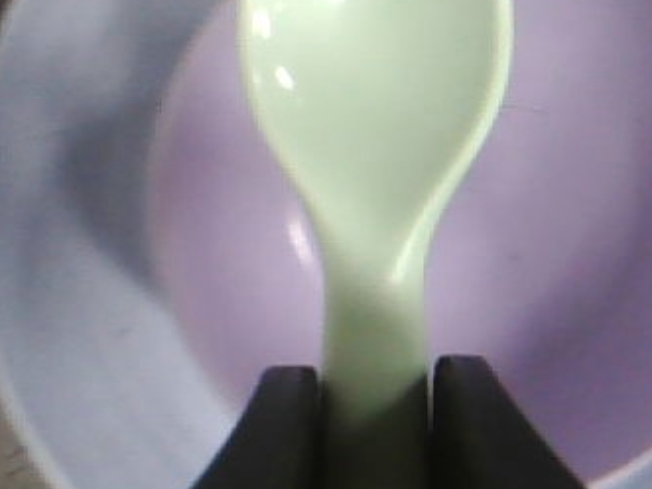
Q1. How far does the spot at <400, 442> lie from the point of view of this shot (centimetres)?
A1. ~11.2 centimeters.

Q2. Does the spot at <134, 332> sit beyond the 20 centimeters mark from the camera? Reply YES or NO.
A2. YES.

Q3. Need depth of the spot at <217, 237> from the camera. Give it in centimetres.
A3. ~24.0 centimeters.

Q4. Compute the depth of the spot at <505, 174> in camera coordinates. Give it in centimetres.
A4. ~25.5 centimeters.

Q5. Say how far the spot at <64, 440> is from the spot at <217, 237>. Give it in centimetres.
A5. ~6.0 centimeters.

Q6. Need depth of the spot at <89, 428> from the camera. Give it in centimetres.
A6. ~24.3 centimeters.

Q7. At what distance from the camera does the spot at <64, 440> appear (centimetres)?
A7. ~24.1 centimeters.

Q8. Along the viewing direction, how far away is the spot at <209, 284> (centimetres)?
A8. ~23.8 centimeters.

